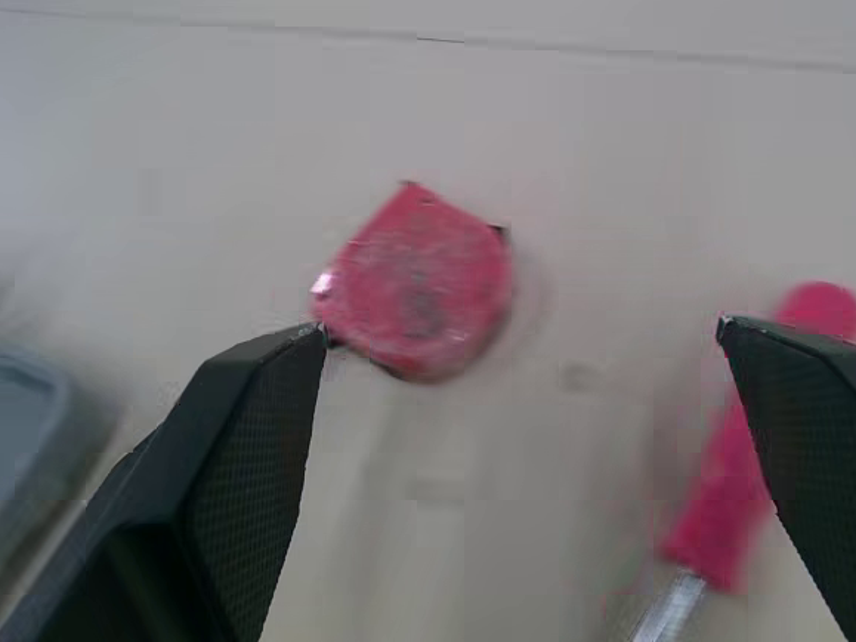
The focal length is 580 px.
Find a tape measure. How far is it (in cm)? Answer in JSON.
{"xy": [417, 281], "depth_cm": 18.5}
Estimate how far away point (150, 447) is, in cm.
6.1
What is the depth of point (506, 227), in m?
0.211
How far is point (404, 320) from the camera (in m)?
0.180
